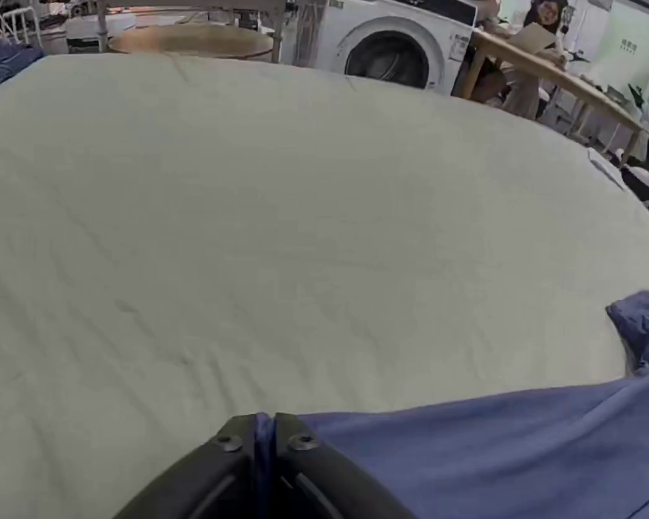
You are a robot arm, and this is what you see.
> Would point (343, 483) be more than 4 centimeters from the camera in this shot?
Yes
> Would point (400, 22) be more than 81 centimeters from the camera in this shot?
Yes
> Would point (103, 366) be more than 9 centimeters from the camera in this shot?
Yes
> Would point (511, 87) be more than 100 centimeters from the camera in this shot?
Yes
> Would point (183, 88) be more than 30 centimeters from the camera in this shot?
Yes
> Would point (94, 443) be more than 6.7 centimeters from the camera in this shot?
Yes
